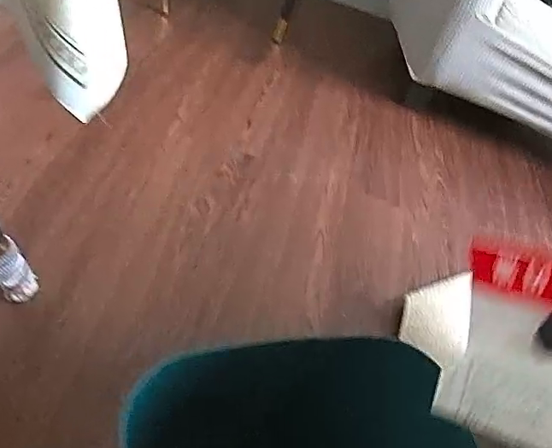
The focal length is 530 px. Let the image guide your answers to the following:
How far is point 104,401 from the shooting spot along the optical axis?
540 mm

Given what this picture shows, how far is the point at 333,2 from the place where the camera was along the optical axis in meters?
1.60

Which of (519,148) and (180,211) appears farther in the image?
(519,148)

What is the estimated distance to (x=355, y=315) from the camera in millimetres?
718

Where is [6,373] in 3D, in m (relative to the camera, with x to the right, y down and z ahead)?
(-0.312, 0.162, 0.532)

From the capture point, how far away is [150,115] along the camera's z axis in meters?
0.93

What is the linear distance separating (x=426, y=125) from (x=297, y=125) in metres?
0.33

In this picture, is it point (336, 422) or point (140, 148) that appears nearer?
point (336, 422)

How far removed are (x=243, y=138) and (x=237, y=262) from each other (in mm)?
296

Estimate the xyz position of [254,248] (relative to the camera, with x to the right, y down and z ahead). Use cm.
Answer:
(-3.1, 3.6, 75.7)

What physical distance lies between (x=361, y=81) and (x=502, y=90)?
0.33 meters

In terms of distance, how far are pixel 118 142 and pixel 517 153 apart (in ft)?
3.03

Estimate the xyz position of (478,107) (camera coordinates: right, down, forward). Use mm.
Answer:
(538, -334, 1316)

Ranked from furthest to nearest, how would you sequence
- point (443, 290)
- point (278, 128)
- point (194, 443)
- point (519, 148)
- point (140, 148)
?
point (519, 148)
point (278, 128)
point (140, 148)
point (443, 290)
point (194, 443)

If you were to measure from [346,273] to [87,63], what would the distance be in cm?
49.6

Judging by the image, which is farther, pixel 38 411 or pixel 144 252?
pixel 144 252

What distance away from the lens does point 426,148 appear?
3.556ft

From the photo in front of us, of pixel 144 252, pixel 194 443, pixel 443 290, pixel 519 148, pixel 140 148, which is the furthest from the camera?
pixel 519 148

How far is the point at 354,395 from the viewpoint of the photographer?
38.1 centimetres

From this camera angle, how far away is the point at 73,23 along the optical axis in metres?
0.36

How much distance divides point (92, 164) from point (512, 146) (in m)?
0.98

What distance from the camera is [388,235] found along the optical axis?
2.792 ft

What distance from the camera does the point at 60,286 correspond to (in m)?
0.63
